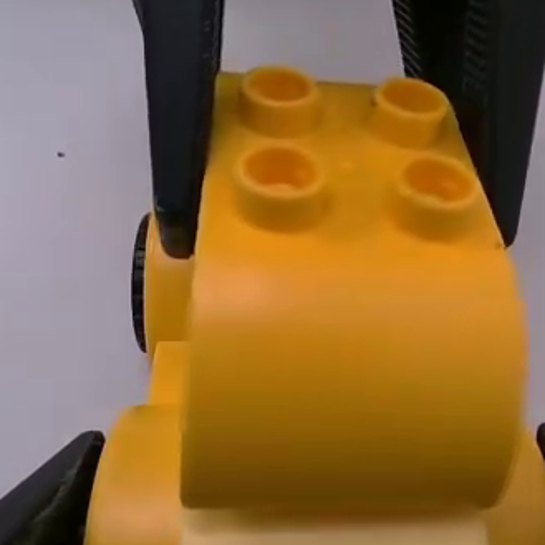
1. How much more forward travel do the fingers need to be level with the black wheel? Use a full sentence.
To be level with the black wheel, the gripper must still advance 2.4 cm.
2. quick check: the black wheel left or right of the tool tip
Use a full sentence.
The lateral correction needed for the black wheel is to the left.
